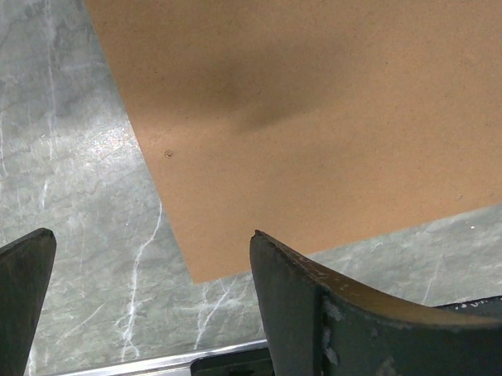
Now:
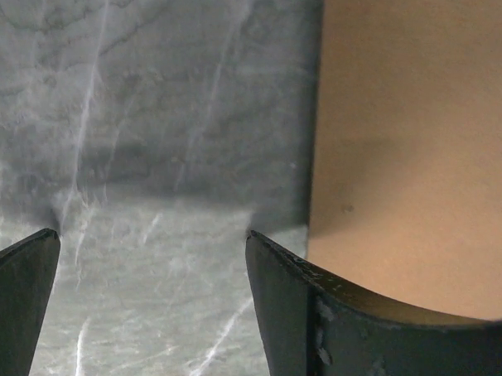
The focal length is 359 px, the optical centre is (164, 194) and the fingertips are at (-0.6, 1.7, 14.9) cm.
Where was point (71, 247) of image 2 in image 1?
out of view
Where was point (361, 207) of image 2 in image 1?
[178, 152]
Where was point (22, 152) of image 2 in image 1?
out of view
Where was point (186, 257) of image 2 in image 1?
[78, 215]
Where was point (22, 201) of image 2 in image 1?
out of view
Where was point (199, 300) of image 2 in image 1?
[101, 254]
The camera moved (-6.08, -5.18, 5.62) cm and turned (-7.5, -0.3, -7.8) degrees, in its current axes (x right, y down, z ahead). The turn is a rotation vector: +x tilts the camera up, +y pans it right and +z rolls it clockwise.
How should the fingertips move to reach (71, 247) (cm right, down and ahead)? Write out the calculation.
In image 1: out of view, so can't triangulate
Estimated depth ≈ 16.1 cm
Right of the camera = (x − centre x) × depth ÷ focal length = (71 − 164) × 16.1 ÷ 359 = -4.2 cm
Down from the camera = (y − centre y) × depth ÷ focal length = (247 − 194) × 16.1 ÷ 359 = 2.4 cm
Offset = (right, down, depth) − fingertips = (-4.2, 2.4, 16.1) − (-0.6, 1.7, 14.9) = (-3.6, 0.7, 1.2) cm
Is that point where the fingertips would close? maybe
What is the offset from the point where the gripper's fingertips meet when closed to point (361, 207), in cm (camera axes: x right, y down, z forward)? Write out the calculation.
In image 1: (178, 152)
Lens distortion: small
With the camera's turn undone = (178, 152) rotated by (7.5, 0.3, 7.8) degrees = (189, 106)
Shift in x = 189 − 361 = -172 px
Pixels from centre = 189 − 164 = 25 px
Depth = (focal length × move right − pixels from centre × move ahead) ÷ shift = (359 × (-6.08) − 25 × 5.62) ÷ (-172) = (-2182.72 − 140.5) ÷ (-172) = -2323.22 ÷ (-172) = 13.5 cm
Right of the camera = (x − centre x) × depth ÷ focal length = (361 − 164) × 13.5 ÷ 359 = 7.4 cm
Down from the camera = (y − centre y) × depth ÷ focal length = (207 − 194) × 13.5 ÷ 359 = 0.5 cm
Offset = (right, down, depth) − fingertips = (7.4, 0.5, 13.5) − (-0.6, 1.7, 14.9) = (8.0, -1.2, -1.4) cm
Is that point where the fingertips would close? no
